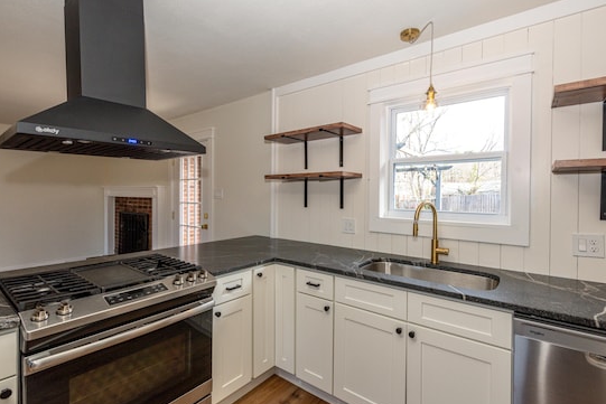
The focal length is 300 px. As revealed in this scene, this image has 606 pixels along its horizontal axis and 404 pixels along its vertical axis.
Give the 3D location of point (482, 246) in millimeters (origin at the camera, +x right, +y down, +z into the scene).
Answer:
(1105, 276, 1792)

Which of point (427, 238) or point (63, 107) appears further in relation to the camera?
point (427, 238)

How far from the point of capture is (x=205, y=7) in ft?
5.61

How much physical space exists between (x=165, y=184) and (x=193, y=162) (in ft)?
2.56

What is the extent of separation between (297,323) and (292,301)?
0.15m

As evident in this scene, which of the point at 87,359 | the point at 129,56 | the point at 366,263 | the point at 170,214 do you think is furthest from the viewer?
the point at 170,214

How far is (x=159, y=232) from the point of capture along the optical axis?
4558 mm

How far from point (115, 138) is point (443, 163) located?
6.25 ft

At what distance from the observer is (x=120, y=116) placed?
4.84ft

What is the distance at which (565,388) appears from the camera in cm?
111

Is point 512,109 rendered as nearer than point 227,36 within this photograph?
Yes

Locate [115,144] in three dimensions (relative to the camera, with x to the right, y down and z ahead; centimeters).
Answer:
(-86, -26, 145)

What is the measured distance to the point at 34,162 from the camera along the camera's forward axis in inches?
205

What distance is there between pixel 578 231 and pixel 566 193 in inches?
8.1

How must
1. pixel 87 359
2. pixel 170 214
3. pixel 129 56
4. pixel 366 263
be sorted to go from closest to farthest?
pixel 87 359
pixel 129 56
pixel 366 263
pixel 170 214

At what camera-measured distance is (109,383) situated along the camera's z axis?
1301 millimetres

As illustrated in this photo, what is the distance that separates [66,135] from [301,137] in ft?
5.32

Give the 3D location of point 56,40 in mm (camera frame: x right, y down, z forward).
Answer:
(-1686, -1109, 2170)

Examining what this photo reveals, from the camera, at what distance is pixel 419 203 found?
2102mm

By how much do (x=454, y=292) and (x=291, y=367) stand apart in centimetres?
125

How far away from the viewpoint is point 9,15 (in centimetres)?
185

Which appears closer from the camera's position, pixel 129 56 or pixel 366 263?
pixel 129 56

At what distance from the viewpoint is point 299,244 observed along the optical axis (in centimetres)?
260
